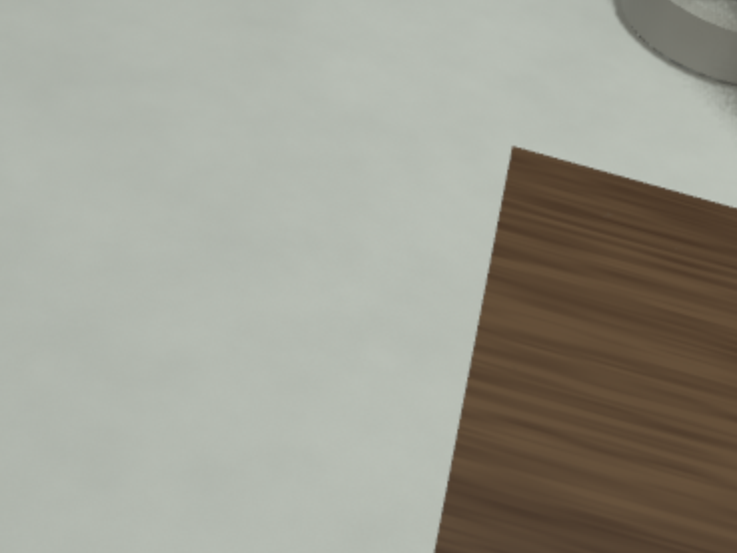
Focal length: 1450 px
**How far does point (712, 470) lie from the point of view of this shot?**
0.508 m

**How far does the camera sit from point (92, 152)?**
0.571 m

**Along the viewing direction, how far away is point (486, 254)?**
0.573 m

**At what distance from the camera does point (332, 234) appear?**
0.563 m

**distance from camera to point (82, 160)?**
0.566 m

